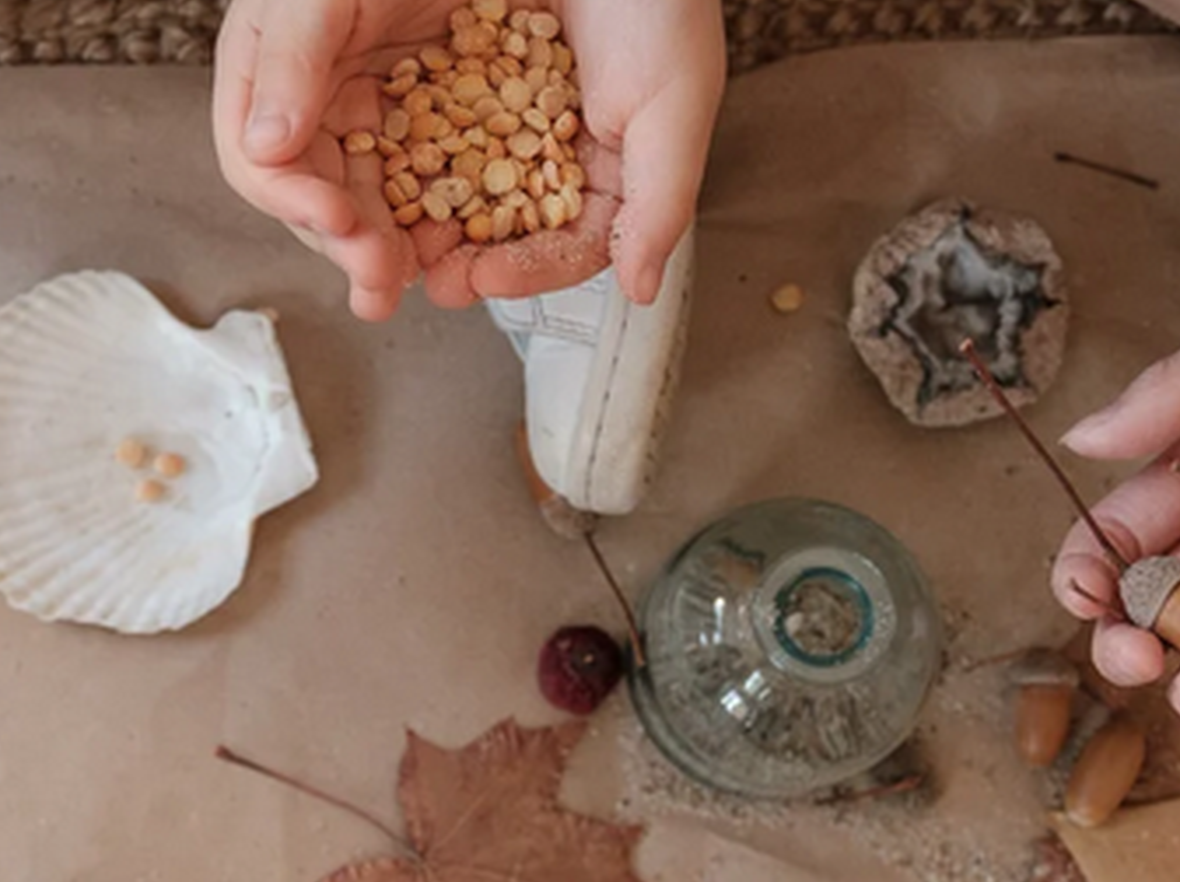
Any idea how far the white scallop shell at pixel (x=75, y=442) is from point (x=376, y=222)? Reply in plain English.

157 millimetres

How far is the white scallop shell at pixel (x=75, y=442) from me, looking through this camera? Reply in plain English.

Depth: 707 millimetres.

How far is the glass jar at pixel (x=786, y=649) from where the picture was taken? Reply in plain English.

I'd estimate 631 millimetres.

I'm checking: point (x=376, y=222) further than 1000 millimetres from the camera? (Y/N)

N

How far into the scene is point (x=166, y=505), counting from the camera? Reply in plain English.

It's 707 millimetres away.

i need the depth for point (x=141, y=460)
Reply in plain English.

About 705 millimetres from the camera.

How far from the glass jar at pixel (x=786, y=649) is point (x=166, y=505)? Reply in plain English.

Just about 156 millimetres.

